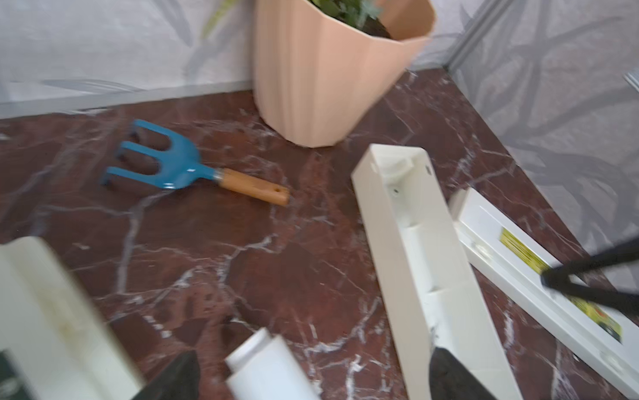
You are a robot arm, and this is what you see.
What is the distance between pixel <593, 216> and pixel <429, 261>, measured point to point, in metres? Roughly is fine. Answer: Around 0.44 metres
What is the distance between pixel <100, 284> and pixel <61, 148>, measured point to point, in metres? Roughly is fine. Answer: Around 0.15 metres
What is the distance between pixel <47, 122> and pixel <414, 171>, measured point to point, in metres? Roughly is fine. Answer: Around 0.45 metres
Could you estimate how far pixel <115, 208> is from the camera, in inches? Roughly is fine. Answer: Around 12 inches
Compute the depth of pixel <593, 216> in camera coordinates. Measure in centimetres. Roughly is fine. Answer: Around 59 centimetres
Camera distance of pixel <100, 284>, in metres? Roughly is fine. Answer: Around 0.26 metres
